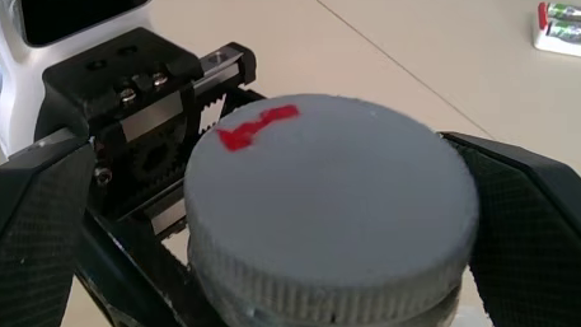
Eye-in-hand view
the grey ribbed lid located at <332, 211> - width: 4.3 centimeters
